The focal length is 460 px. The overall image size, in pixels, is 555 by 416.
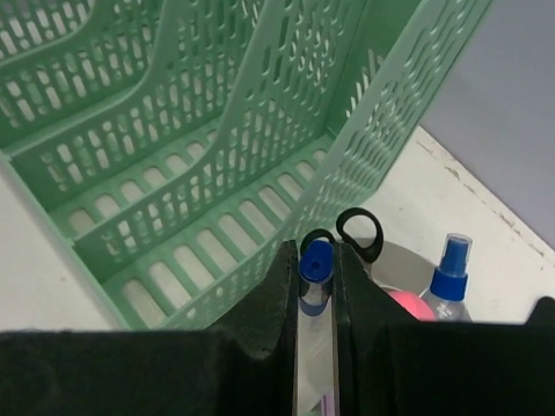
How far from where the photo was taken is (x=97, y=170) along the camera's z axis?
40.1 centimetres

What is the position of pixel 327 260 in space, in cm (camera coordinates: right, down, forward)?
(1.4, 1.4, 12.3)

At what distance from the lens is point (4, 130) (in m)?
0.41

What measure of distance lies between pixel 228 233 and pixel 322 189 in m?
0.13

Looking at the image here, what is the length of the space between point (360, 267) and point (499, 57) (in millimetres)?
341

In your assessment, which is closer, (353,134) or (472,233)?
(353,134)

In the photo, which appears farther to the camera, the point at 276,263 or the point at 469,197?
the point at 469,197

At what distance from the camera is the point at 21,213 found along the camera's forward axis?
0.40m

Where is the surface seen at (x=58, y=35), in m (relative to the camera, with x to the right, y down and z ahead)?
(-0.216, -0.171, 0.461)

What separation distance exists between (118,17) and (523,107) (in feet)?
1.19

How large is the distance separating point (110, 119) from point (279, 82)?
0.451 ft

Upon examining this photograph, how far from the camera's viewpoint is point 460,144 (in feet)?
1.52

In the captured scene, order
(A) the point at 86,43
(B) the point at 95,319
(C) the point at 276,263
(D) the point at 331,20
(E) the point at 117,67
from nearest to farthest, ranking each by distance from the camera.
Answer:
1. (C) the point at 276,263
2. (D) the point at 331,20
3. (B) the point at 95,319
4. (A) the point at 86,43
5. (E) the point at 117,67

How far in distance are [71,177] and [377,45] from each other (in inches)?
10.47

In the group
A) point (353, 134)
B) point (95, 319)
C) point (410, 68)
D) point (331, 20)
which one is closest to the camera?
point (410, 68)

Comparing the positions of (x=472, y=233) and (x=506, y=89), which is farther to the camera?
(x=472, y=233)

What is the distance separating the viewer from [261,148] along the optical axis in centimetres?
39.4

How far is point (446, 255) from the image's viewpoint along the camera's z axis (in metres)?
0.29

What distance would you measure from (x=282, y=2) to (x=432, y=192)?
0.27 m

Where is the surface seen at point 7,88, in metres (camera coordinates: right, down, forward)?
(-0.215, -0.096, 0.379)

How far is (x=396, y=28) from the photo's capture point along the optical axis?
31.0cm

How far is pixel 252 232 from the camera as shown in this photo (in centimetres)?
41.1

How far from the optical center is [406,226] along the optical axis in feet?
1.43
